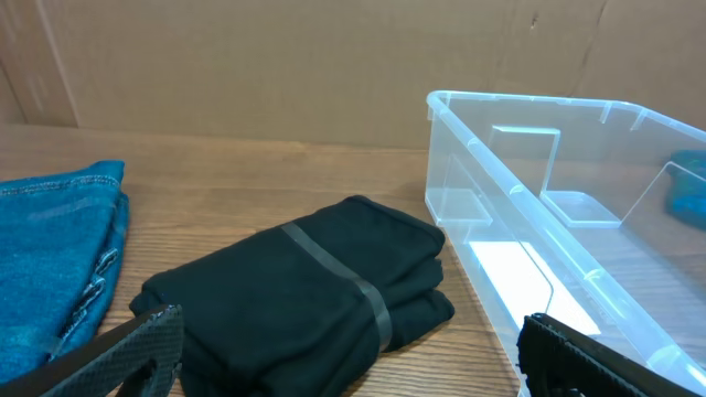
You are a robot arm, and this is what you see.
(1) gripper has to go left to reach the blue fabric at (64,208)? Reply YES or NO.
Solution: YES
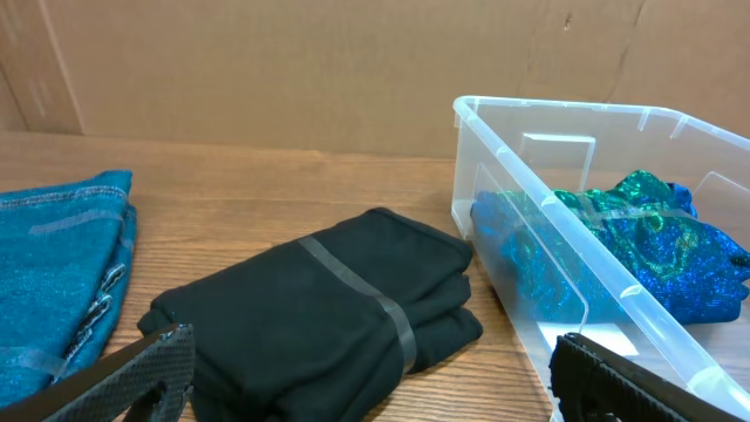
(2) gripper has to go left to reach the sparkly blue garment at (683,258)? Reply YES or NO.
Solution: NO
